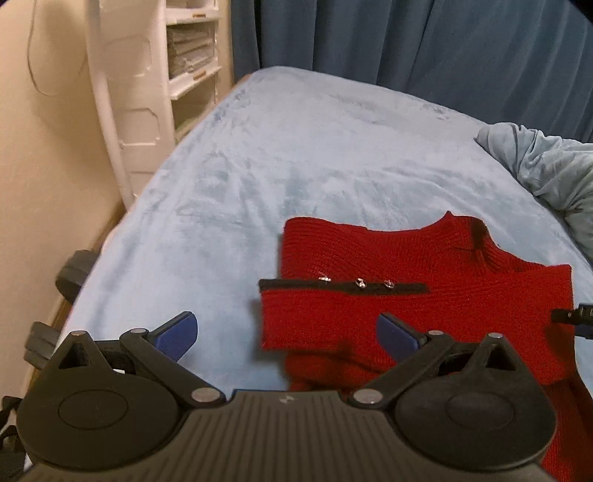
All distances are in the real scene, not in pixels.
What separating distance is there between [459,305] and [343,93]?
78.3cm

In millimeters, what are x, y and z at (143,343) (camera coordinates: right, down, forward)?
(-50, 33, 82)

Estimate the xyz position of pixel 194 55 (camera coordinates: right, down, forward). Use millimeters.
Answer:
(-320, -665, 733)

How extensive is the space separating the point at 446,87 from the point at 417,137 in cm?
58.0

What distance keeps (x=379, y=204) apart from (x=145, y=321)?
0.34 meters

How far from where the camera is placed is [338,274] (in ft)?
0.83

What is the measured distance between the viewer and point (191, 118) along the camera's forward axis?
88.4cm

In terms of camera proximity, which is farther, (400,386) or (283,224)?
(283,224)

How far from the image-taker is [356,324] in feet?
0.70

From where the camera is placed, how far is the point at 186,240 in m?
0.30

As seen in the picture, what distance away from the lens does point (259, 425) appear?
5.1 cm

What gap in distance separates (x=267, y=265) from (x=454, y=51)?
3.846ft

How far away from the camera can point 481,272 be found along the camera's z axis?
287 millimetres

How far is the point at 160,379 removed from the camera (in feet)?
0.21

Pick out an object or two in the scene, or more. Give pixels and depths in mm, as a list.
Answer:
- bed [259, 167]: 417 mm
- red sweater [408, 277]: 264 mm

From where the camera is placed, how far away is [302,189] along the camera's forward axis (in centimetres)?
39.0

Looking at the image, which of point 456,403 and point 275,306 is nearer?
point 456,403

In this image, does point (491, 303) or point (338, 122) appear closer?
point (491, 303)
